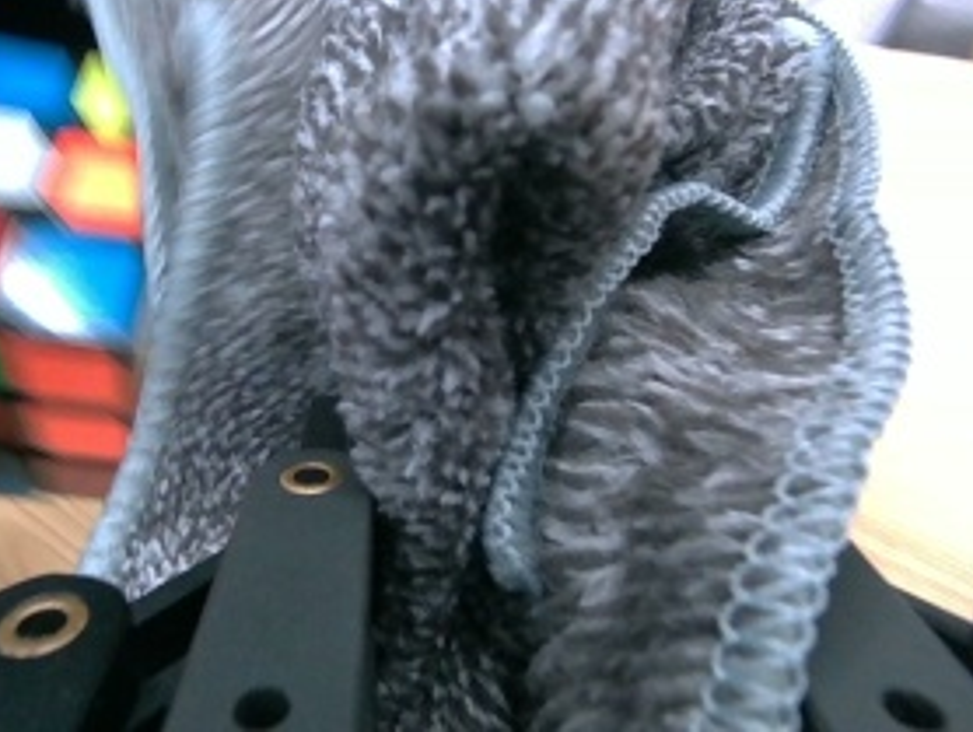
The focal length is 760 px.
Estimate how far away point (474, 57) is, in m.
0.062
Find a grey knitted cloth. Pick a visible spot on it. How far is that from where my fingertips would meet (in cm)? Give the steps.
Where the fingertips would meet: at (478, 355), depth ≈ 11.2 cm
Grey knitted cloth: at (509, 166), depth ≈ 6.5 cm
Forward = object depth − fingertip depth = 6.5 − 11.2 = -4.7 cm
Right of the fingertips ≈ -0.1 cm
Down from the fingertips ≈ -1.9 cm
Straight-line distance = √(forward² + right² + down²) = √((-4.7)² + (-0.1)² + (-1.9)²) = 5.1 cm
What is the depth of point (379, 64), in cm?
6.9
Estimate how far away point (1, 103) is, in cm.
11.7
